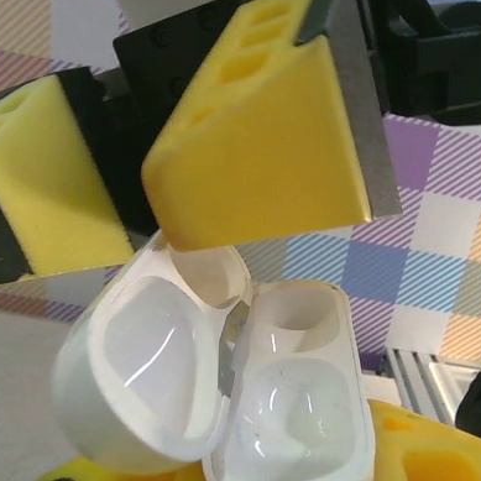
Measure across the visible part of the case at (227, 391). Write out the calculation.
Physical size ≈ 3.8 cm
Opposite edges: (70, 333), (374, 446)
Size in the image = √((374 - 70)² + (446 - 333)²) = 324 px
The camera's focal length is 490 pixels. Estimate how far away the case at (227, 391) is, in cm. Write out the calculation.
Distance = focal length × physical size / size in the image = 490 × 3.8 / 324 = 5.7 cm
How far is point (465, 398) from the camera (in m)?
0.423
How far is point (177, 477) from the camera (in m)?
0.061
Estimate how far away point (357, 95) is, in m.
0.088
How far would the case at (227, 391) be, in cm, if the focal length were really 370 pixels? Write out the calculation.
Distance = focal length × physical size / size in the image = 370 × 3.8 / 324 = 4.3 cm
